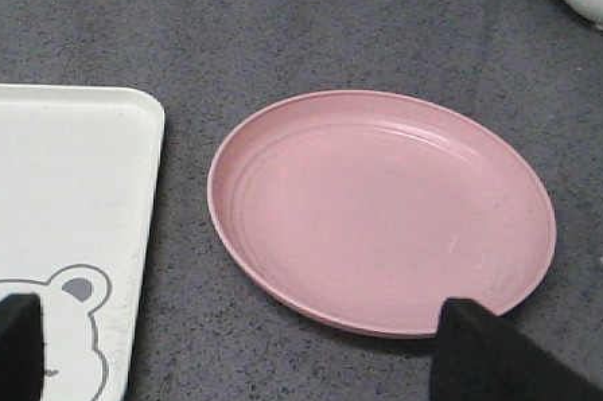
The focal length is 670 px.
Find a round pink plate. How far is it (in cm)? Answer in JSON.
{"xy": [372, 206], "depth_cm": 41.4}
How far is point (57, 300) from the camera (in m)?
0.358
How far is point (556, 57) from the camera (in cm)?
55.9
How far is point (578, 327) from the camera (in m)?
0.361
